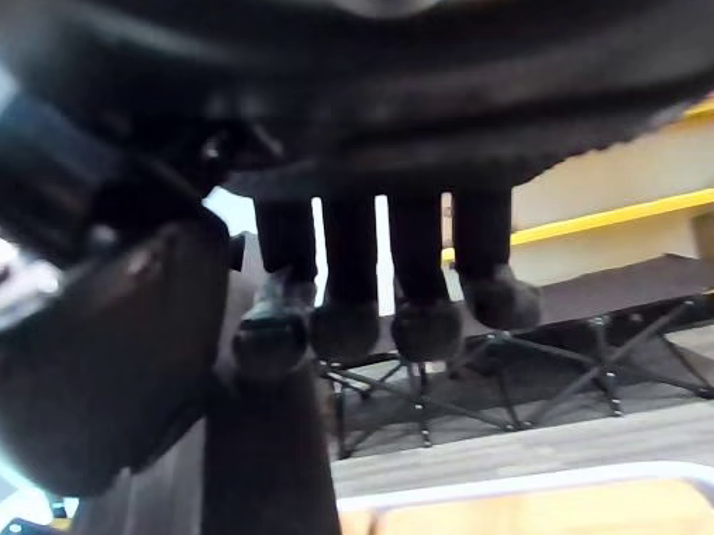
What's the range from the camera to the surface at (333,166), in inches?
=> 2.6 inches
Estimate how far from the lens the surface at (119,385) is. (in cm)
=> 5.6 centimetres
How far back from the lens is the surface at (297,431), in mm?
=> 86 millimetres
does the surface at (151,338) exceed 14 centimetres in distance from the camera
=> no
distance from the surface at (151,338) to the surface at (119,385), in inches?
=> 0.3 inches
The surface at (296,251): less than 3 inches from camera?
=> no
